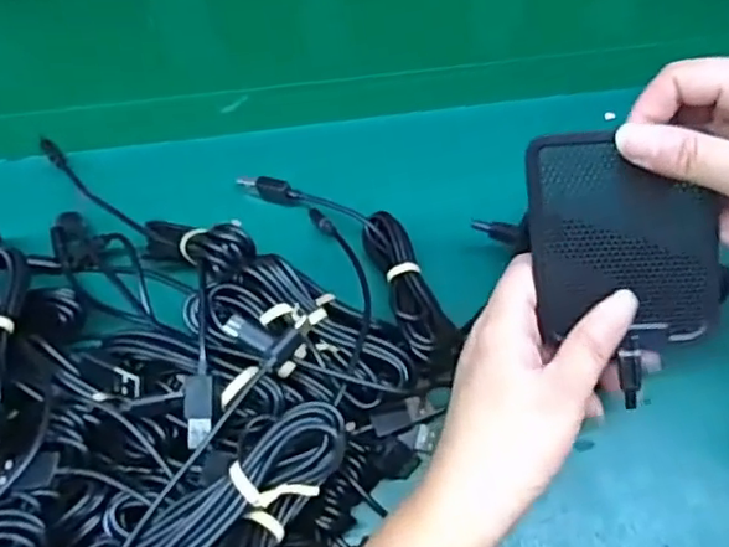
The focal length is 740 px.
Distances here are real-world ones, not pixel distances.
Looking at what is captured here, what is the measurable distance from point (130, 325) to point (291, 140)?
16.5 cm

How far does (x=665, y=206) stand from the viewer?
0.987 feet

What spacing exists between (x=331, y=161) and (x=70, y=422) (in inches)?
8.92

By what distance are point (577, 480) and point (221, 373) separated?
0.172 m

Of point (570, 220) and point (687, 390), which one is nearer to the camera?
point (570, 220)

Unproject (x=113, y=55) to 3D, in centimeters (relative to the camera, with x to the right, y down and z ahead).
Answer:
(-18.4, -16.6, 57.7)

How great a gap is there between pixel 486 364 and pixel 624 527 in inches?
4.68

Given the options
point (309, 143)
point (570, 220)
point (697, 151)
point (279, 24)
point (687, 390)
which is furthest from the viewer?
point (279, 24)

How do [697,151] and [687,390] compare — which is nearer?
[697,151]

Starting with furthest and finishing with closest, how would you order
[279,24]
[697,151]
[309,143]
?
[279,24]
[309,143]
[697,151]

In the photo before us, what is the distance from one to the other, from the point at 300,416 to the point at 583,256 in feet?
0.441

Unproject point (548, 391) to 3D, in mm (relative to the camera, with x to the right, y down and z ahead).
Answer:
(74, 46, 292)

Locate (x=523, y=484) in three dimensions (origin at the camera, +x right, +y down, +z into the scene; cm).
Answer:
(6.2, 7.8, 28.4)

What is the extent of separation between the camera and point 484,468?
0.288 m

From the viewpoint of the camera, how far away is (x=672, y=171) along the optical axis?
0.912 ft

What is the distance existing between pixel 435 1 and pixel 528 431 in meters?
0.380

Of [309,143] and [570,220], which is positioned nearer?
[570,220]

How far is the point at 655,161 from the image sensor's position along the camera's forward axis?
280 mm

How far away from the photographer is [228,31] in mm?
561

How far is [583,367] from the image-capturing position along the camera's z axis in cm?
29.9

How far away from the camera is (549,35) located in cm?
57.6

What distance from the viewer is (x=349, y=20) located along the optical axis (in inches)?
22.32

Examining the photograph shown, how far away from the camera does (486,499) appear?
0.933 ft
